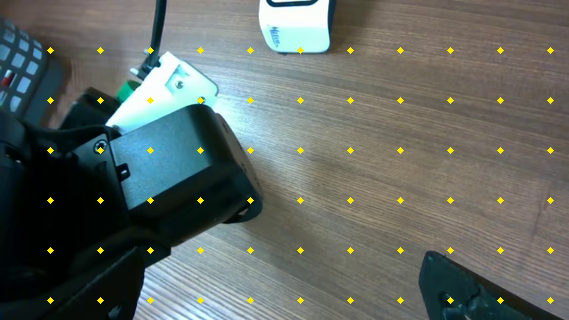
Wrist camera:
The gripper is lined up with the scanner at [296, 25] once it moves 1 inch to the right and 3 inches up.
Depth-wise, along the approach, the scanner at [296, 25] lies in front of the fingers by 13 inches.
